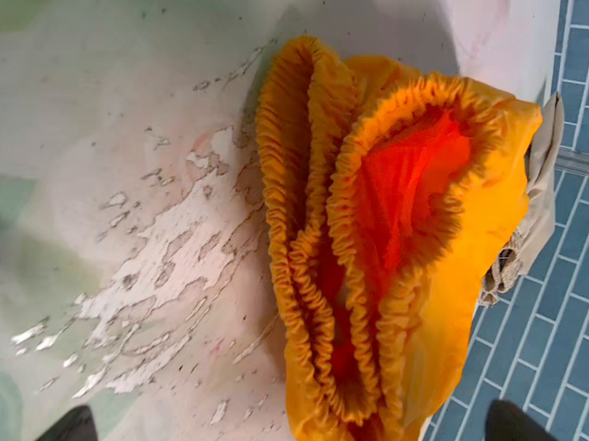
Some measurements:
distance from fingertips to the cloth at (x=392, y=150) (mm): 100
